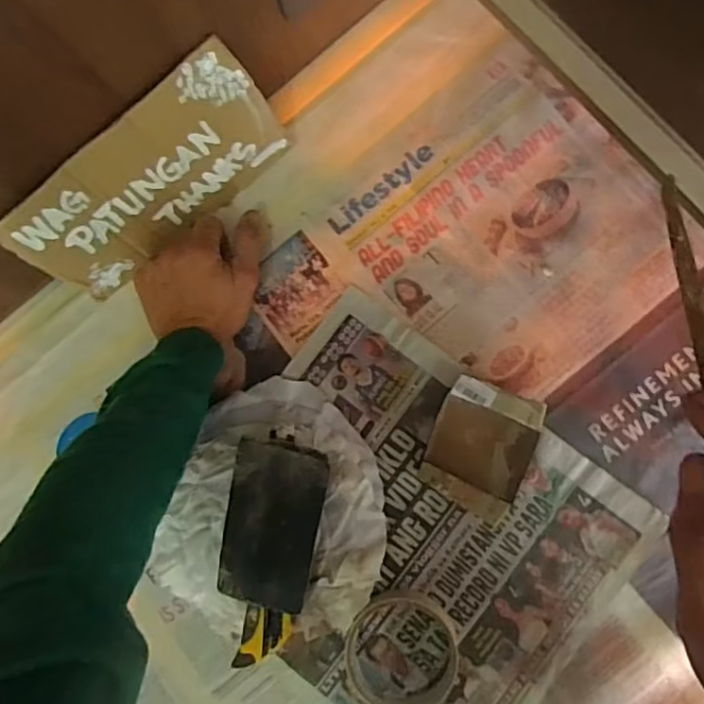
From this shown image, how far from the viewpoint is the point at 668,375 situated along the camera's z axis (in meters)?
0.50

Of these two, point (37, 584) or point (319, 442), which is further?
point (319, 442)

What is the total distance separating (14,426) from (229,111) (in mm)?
339

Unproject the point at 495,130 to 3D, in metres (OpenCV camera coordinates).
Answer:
(0.125, -0.192, 0.529)

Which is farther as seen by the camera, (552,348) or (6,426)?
(6,426)

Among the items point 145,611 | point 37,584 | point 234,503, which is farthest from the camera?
point 145,611

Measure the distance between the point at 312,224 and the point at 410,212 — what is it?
0.283 ft

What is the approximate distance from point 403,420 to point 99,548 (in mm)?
262

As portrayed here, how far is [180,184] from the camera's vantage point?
0.53 metres

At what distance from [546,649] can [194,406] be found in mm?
330

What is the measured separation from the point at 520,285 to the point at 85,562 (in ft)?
1.22

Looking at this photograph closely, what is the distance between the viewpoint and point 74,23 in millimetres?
381

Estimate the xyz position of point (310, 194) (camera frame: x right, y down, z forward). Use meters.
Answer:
(-0.035, -0.141, 0.549)

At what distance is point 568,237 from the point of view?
1.688ft

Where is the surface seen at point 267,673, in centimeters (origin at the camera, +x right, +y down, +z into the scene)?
(-6.7, 26.0, 52.7)

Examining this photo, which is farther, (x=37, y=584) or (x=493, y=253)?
(x=493, y=253)

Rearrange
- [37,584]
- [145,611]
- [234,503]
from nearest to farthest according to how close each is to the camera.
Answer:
[37,584] < [234,503] < [145,611]

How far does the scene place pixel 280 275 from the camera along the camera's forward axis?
54.5 centimetres

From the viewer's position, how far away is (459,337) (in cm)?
52.4

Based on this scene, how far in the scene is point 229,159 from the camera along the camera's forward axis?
0.53 metres

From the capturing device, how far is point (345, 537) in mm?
504

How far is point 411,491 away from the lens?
0.52m

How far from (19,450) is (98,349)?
0.380ft
